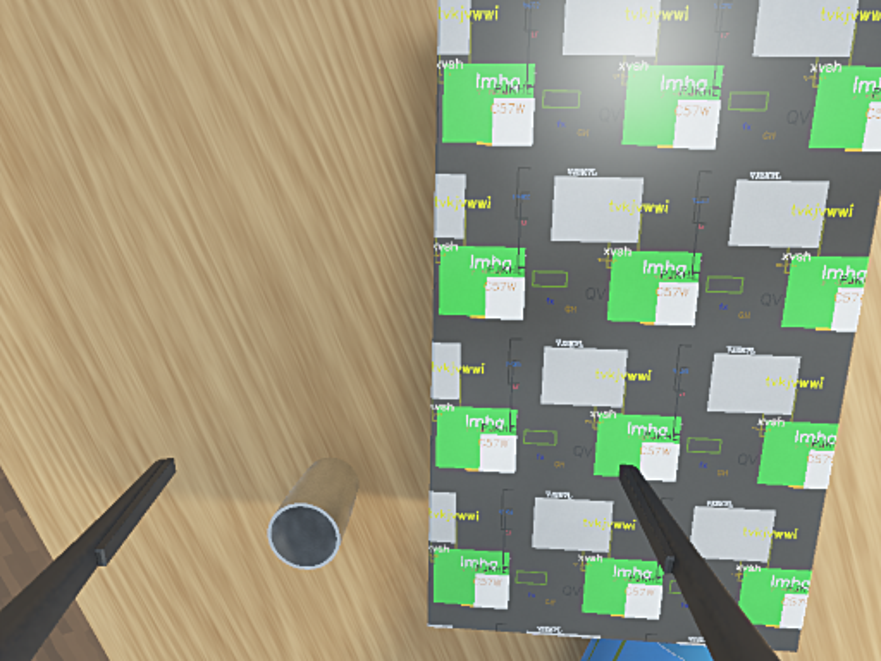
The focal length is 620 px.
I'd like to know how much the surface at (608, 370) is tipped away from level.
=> 0 deg
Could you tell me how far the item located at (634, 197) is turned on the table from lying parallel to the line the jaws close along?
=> 90 deg
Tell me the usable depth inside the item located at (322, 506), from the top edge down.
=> 4.7 centimeters
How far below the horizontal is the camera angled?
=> 76 deg
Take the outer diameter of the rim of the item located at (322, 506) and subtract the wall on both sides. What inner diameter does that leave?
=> 2.8 centimeters
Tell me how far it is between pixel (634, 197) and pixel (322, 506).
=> 17.4 centimeters
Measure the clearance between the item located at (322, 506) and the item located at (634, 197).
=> 4.1 centimeters
